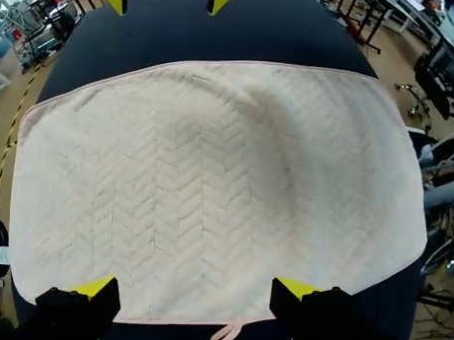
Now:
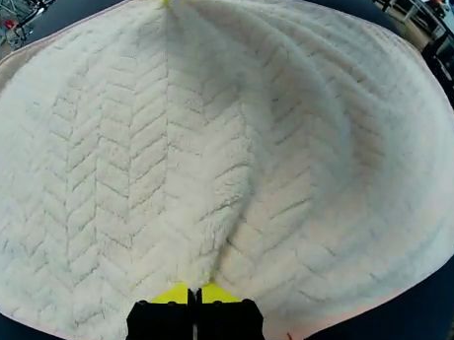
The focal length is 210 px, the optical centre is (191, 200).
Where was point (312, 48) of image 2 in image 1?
[261, 122]
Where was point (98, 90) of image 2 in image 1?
[111, 157]
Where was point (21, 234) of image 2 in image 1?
[58, 247]
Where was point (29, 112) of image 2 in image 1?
[60, 161]
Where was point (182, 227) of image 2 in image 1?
[161, 249]
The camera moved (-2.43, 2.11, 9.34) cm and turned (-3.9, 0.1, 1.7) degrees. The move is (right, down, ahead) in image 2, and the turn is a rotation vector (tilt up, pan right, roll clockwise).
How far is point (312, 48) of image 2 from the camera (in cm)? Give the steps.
In image 1: (261, 122)
Lens distortion: too large to triangulate
Estimated depth: about 11.9 cm
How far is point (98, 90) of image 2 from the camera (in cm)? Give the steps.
In image 1: (111, 157)
Lens distortion: too large to triangulate
Estimated depth: about 13.4 cm
